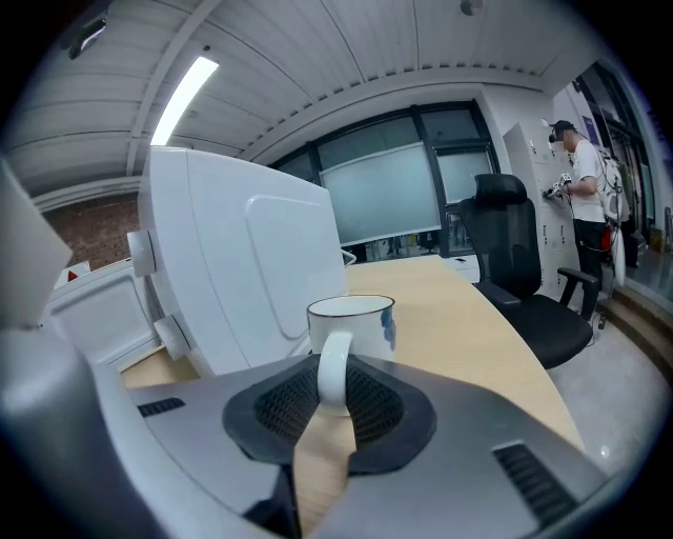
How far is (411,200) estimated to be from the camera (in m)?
1.980

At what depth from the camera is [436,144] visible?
1535 mm

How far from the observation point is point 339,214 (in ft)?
7.996

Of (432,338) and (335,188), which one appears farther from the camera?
(335,188)

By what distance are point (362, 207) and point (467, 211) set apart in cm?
177.9

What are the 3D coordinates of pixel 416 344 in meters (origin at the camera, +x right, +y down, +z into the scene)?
(0.108, 0.084, 0.184)

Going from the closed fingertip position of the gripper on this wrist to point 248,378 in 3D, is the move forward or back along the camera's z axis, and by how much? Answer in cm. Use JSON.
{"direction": "back", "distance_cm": 3.7}

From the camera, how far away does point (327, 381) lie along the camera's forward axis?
0.094m

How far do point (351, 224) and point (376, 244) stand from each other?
505mm

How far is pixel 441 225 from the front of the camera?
6.225 ft

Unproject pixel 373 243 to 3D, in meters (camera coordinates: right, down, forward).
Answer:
(0.643, -0.563, 2.426)

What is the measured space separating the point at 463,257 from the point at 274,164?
3.480 m

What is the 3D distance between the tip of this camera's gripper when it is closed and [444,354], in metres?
0.147

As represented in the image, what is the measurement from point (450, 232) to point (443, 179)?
736 millimetres

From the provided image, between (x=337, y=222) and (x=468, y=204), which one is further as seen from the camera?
(x=337, y=222)

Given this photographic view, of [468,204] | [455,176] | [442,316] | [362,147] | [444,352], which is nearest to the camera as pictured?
[444,352]

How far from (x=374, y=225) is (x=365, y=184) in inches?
24.97

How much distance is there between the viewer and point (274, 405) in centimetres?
6.6

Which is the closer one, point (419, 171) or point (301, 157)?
point (419, 171)

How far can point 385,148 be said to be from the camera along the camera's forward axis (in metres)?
1.906

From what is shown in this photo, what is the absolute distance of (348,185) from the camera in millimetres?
2235

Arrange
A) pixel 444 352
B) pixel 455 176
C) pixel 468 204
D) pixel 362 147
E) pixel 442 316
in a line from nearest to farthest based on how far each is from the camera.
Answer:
pixel 444 352
pixel 442 316
pixel 468 204
pixel 455 176
pixel 362 147

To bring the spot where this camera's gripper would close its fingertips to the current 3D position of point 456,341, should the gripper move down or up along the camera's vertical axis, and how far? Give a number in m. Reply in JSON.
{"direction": "down", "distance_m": 0.024}

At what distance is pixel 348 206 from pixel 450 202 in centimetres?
147.6

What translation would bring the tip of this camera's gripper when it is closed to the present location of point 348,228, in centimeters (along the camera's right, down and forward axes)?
(25.8, -85.9, 235.7)

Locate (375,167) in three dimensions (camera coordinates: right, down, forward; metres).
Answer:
(0.626, -1.622, 2.001)

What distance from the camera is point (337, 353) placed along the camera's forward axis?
0.098 m
